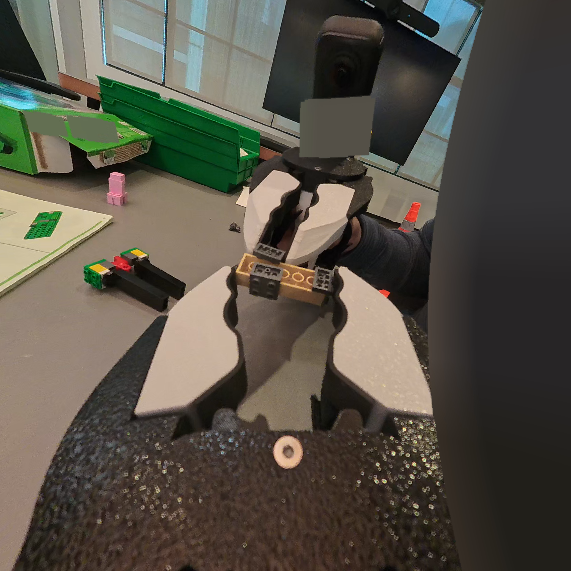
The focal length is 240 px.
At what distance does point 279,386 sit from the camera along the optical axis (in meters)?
0.186

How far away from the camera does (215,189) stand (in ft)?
1.772

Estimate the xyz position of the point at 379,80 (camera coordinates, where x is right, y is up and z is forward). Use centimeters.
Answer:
(89.3, 195.4, 228.6)

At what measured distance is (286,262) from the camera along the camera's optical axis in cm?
13.5

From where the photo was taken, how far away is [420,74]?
2272 millimetres

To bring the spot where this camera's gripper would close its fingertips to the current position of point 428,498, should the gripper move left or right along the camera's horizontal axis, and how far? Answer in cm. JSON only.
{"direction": "right", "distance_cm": 2.6}

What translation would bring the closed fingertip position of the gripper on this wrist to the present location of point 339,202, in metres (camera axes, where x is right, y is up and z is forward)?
(0.038, 0.050, 0.025)

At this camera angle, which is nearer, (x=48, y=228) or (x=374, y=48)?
(x=374, y=48)

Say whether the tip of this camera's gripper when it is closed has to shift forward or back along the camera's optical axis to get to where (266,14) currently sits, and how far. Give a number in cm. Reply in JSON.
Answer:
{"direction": "forward", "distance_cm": 279.7}

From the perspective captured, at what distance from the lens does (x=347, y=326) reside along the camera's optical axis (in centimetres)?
8.7

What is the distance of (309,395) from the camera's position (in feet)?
0.619

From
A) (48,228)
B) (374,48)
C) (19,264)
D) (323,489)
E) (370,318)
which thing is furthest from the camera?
(48,228)

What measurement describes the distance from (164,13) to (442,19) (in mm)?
3383

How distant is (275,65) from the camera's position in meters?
2.174

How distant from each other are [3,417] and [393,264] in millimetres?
358

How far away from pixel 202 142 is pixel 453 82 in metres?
4.365

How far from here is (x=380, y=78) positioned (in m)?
2.279

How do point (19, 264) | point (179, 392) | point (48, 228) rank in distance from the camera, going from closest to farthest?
point (179, 392) → point (19, 264) → point (48, 228)

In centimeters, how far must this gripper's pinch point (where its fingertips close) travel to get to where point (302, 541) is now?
11.7

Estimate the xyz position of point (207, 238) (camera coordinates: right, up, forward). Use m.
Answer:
(-0.112, 0.067, 0.342)

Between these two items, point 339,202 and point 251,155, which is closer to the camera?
point 339,202

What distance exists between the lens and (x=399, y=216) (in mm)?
4156

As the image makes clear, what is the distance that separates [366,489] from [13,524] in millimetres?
147

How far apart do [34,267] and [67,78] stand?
0.750 meters

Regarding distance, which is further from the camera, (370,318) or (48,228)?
(48,228)

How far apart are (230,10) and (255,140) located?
3752mm

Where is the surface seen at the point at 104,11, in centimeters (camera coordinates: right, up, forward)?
(-214.9, 324.6, 284.0)
